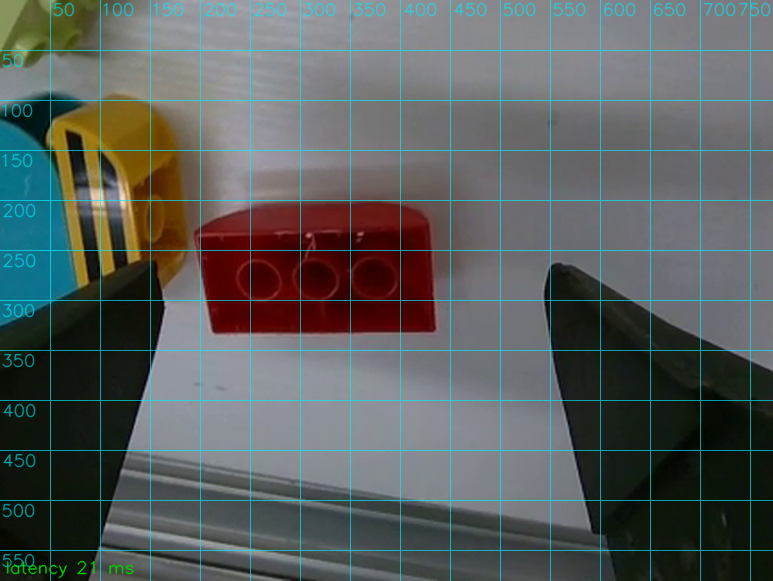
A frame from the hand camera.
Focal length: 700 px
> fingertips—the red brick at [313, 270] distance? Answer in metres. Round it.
0.04
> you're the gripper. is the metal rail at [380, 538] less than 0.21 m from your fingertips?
yes
